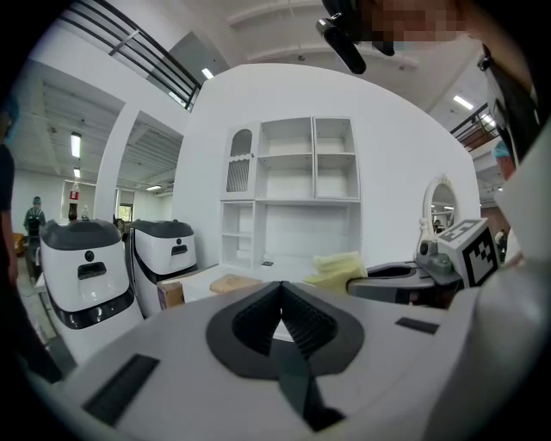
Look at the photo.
Could you work out the distance between the surface at 232,133 and the surface at 266,241?
A) 98.2 cm
B) 65.1 cm
C) 43.2 cm
Answer: A
Which object has the greater depth, the surface at 232,133 or the surface at 183,160?
A) the surface at 183,160
B) the surface at 232,133
Answer: A
Looking at this photo, is the surface at 247,257 or the surface at 350,117 farther from where the picture was taken?
A) the surface at 247,257
B) the surface at 350,117
Answer: A
what depth is the surface at 266,241 at
A) 111.9 cm
B) 68.7 cm
Answer: A
Checking: how far is the surface at 368,165 from my camera right now?
A) 235.0 cm
B) 146.8 cm
C) 91.7 cm
Answer: C
How far back from the lens is the surface at 387,241?
A) 87.8 cm
B) 50.7 cm
Answer: A
Could you tell me how far apart the surface at 247,257 and the surface at 387,241 really are?
A) 61.6 cm
B) 15.8 cm
C) 31.2 cm
D) 121.9 cm
Answer: D
The surface at 183,160 to the surface at 350,117, how far?
A) 119.7 cm
B) 199.0 cm
Answer: B
